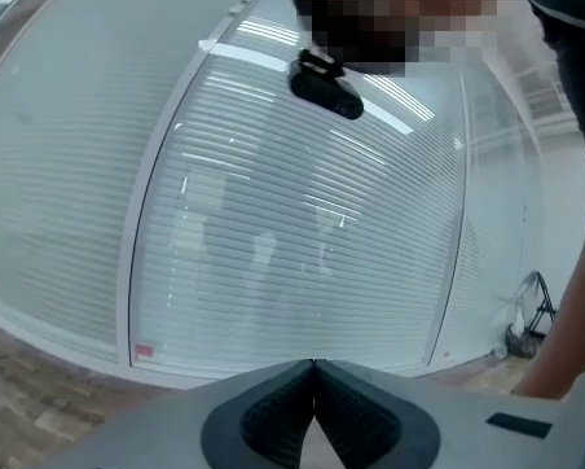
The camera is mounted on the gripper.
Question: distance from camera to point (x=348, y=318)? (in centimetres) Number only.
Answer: 52.0

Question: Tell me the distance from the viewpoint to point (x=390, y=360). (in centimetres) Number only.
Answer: 55.5

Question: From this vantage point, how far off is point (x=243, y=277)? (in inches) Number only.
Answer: 18.2

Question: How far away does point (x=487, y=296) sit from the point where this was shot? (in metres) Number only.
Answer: 0.732

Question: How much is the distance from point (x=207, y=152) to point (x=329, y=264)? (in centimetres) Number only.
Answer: 41.8

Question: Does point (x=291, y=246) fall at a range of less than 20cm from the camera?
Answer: no

